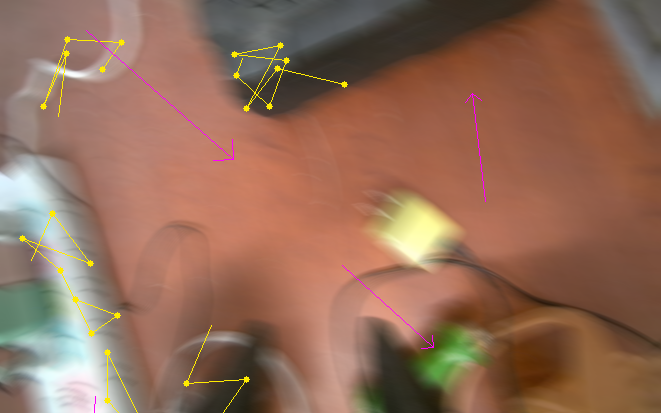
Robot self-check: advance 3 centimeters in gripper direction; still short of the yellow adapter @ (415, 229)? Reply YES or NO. YES
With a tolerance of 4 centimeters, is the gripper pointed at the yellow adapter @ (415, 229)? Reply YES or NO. NO
